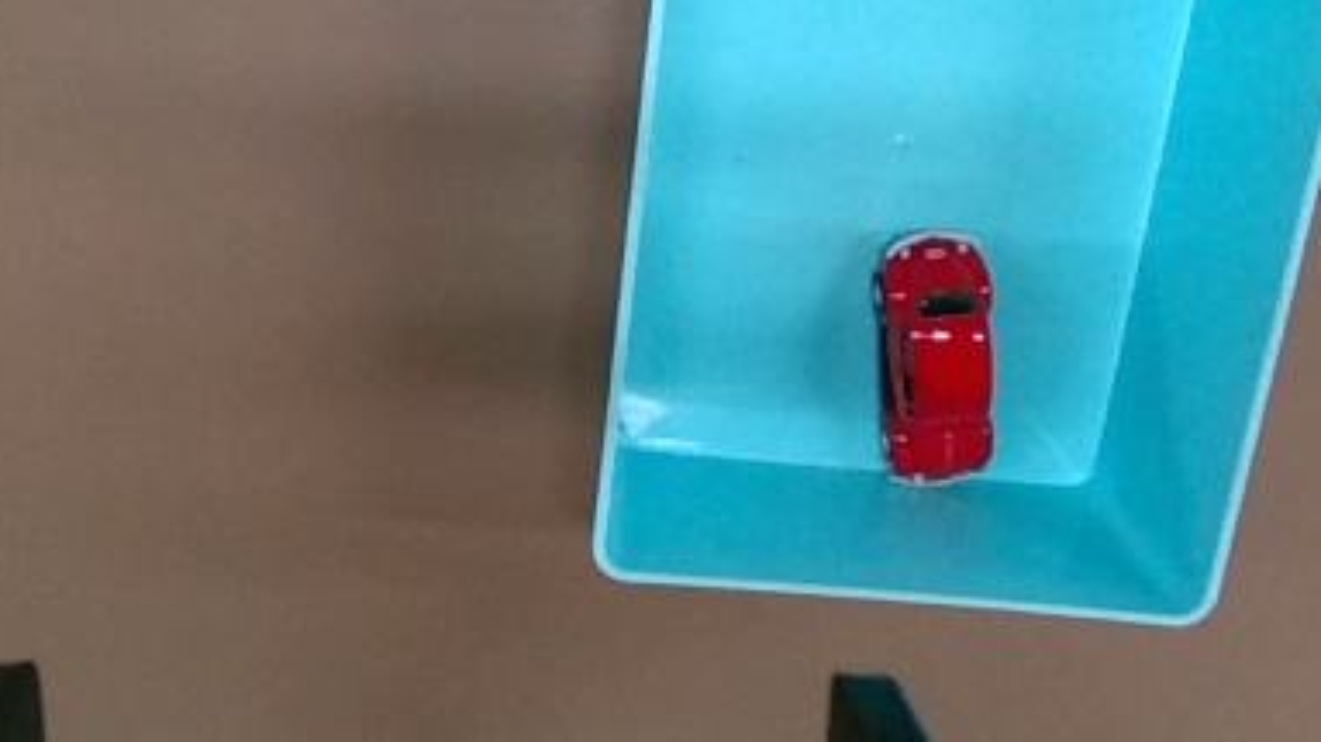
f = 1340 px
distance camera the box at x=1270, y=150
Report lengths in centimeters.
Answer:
49.3cm
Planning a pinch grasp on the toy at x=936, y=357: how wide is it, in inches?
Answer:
1.8in
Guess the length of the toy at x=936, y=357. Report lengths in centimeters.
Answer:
10.6cm
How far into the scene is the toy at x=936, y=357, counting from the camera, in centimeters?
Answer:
55.0cm
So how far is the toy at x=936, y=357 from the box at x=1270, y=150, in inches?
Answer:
5.8in
